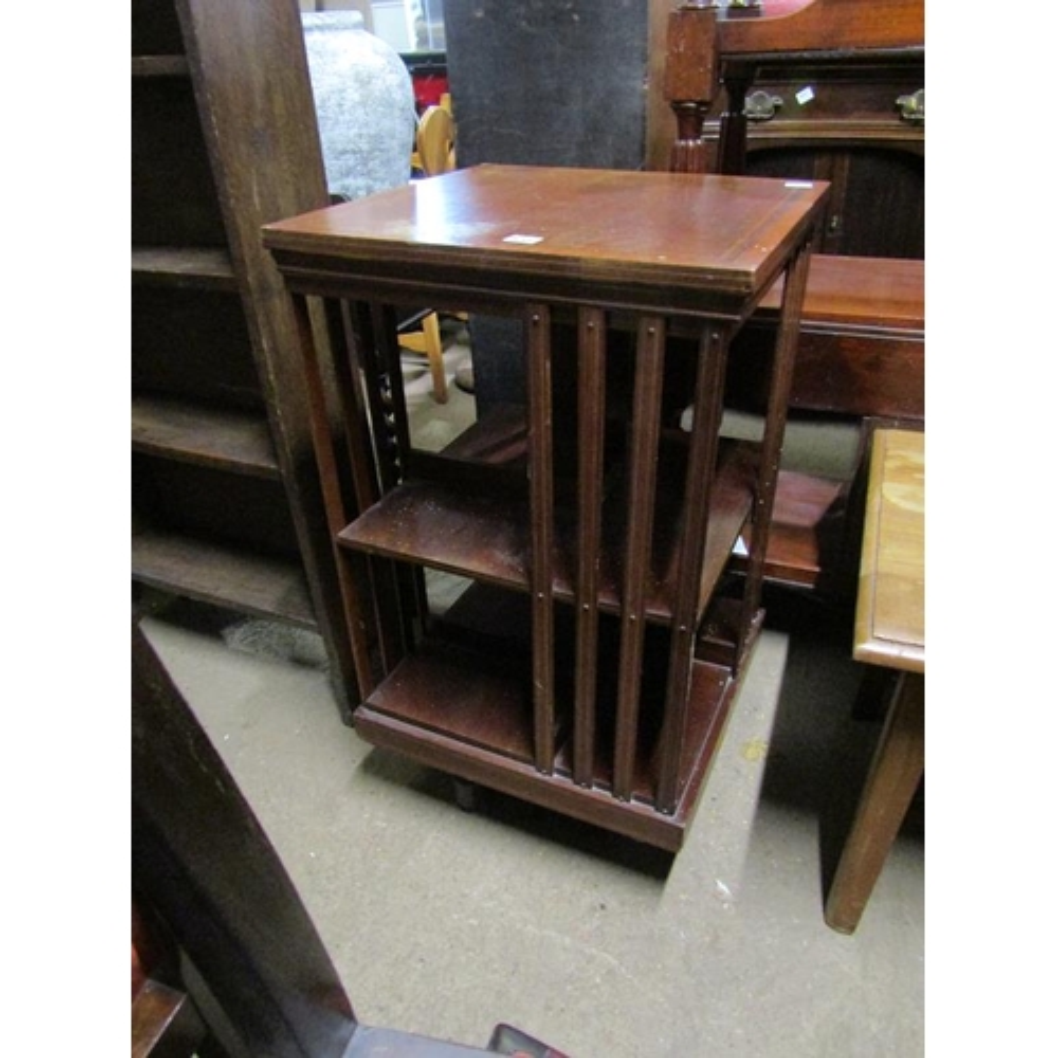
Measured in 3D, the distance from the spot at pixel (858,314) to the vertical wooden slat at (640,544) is 0.63 m.
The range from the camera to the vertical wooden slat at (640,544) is 1.12 m.
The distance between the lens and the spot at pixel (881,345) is 1.50 m.
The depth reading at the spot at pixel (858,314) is 1.51 m.
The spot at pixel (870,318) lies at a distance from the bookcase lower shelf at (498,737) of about 0.81 m.
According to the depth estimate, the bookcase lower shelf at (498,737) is 1.40 m from the camera.
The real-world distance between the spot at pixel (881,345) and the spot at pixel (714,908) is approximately 0.83 m.
